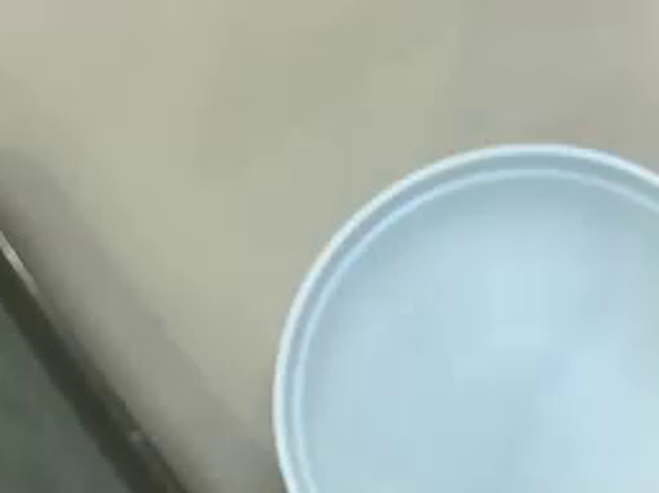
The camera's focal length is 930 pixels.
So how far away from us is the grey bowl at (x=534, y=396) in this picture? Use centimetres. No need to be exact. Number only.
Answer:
24
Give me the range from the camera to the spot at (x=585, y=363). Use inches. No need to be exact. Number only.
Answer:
9
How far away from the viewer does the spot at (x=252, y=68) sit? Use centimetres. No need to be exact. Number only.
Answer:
27
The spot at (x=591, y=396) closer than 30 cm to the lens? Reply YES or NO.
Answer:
YES
